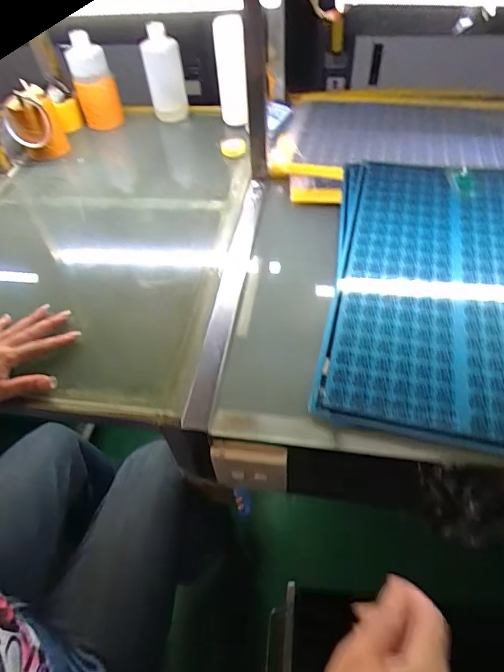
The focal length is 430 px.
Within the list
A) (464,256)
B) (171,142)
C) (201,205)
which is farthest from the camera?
(171,142)

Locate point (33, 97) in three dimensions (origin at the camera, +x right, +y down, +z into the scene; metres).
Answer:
(-0.348, -0.380, 0.682)

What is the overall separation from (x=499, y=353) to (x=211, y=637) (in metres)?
0.818

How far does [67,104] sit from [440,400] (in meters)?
0.767

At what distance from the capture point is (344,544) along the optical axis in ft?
2.989

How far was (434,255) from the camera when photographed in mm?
586

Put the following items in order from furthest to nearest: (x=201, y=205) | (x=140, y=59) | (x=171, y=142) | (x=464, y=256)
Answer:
(x=171, y=142) → (x=140, y=59) → (x=201, y=205) → (x=464, y=256)

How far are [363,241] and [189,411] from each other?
342mm

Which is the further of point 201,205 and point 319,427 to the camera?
point 201,205

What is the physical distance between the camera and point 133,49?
29.29 inches

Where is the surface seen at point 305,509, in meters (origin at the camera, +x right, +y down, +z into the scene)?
(0.120, 0.387, 0.955)

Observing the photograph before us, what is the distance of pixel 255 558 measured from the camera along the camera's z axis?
0.934 m

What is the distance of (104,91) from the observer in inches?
29.13

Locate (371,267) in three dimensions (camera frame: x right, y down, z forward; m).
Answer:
(0.168, -0.096, 0.602)

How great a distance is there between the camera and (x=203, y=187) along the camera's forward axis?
0.862 metres

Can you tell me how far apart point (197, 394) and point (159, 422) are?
0.051 metres

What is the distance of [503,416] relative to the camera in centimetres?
43.9

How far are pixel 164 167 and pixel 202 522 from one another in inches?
30.56

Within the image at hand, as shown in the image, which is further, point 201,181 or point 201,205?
point 201,181

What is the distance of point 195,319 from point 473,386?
0.329m

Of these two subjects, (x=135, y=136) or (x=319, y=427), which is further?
(x=135, y=136)

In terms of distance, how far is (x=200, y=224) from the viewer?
68.5 cm

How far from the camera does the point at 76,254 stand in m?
0.954
